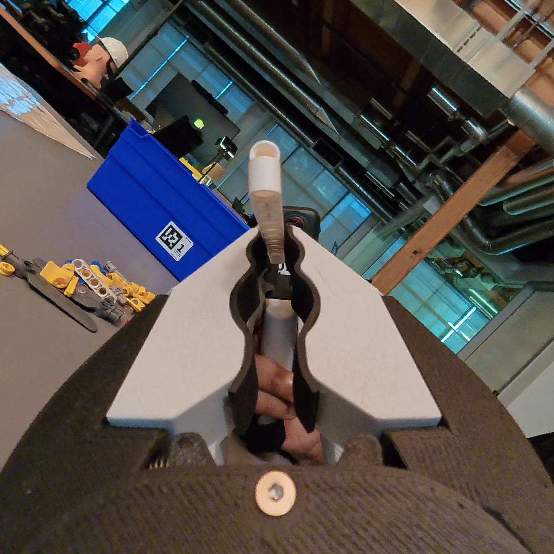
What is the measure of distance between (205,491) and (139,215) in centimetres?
41.3

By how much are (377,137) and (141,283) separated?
472.5cm

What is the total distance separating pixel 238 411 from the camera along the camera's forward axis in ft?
0.238

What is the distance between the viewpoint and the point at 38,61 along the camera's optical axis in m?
1.969

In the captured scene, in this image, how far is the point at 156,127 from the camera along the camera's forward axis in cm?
330.7

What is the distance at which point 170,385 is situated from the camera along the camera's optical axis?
71 millimetres

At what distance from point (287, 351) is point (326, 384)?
0.580 ft

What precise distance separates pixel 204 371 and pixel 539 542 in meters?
0.061

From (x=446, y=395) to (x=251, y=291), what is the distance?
57 millimetres

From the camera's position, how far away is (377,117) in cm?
446.8

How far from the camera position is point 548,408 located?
2.480 metres

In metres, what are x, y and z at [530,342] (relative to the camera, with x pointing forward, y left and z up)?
(3.031, -2.265, -0.569)

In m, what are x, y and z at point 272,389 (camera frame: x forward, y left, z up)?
(0.228, 0.002, -0.073)

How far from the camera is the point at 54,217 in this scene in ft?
0.952

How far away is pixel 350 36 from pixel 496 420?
15.888 ft

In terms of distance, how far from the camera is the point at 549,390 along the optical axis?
8.187 feet

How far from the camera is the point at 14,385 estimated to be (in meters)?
0.140

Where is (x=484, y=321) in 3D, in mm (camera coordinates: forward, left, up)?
(4869, -2977, -626)
